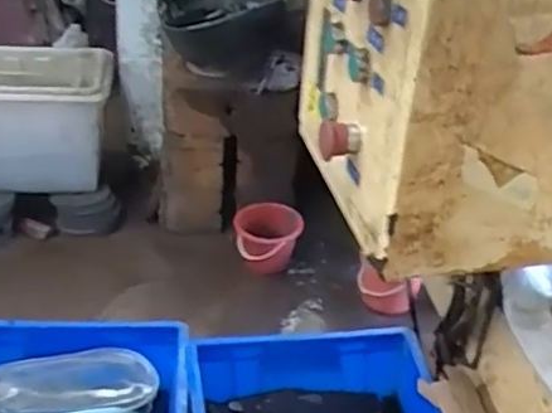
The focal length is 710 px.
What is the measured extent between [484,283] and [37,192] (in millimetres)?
1849

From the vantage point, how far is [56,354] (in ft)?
3.01

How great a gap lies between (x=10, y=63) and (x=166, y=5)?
566 millimetres

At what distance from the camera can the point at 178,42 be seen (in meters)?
2.25

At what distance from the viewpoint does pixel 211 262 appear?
7.200ft

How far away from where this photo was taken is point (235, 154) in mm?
2339

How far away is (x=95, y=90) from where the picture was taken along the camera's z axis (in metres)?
2.13

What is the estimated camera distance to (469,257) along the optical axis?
0.60 meters

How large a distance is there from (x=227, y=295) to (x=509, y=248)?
1.65 meters

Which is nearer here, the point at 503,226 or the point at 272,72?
the point at 503,226

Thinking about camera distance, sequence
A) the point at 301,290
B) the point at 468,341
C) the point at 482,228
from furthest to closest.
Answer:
the point at 301,290 > the point at 468,341 > the point at 482,228

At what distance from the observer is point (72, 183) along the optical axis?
2.32 meters

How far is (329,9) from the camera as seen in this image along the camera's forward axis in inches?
27.04

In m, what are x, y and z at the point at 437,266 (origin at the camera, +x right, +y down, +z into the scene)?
(0.139, 0.051, 0.602)

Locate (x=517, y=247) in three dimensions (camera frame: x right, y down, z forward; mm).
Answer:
(212, 36, 613)

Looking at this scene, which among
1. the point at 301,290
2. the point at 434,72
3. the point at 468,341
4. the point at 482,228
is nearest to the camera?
the point at 434,72

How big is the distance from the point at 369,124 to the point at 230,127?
5.517 ft

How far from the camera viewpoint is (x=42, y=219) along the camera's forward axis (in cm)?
236.1

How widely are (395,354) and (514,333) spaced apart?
228 mm

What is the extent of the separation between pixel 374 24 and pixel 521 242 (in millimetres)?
228

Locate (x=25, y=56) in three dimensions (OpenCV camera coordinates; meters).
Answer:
(-0.858, -0.518, 2.476)

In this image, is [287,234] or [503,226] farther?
[287,234]

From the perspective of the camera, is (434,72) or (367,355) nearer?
(434,72)
